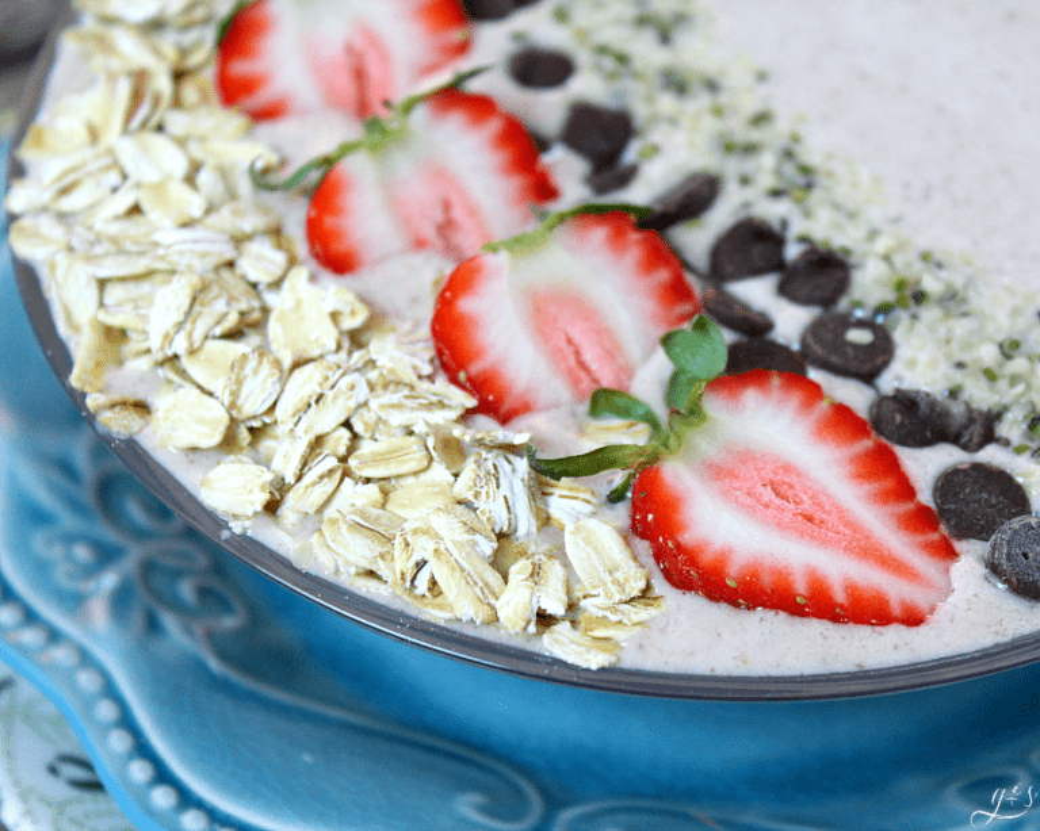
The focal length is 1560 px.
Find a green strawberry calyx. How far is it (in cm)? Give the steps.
Location: (366, 142)
Edges: (260, 188), (485, 66)
Span in the image = sqrt((485 - 260)**2 + (188 - 66)**2) = 256 px
Actual span ~ 3.0 cm
Distance from the camera = focal length * actual span / span in the image = 1560 * 3.0 / 256 = 18.3 cm
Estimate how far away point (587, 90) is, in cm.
19.4
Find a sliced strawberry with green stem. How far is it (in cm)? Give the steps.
Location: (773, 497)
Edges: (595, 399), (948, 590)
Span in the image = sqrt((948 - 595)**2 + (590 - 399)**2) = 401 px
Actual span ~ 4.1 cm
Distance from the camera = focal length * actual span / span in the image = 1560 * 4.1 / 401 = 16.0 cm
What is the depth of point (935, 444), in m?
0.166
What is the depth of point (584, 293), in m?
0.170
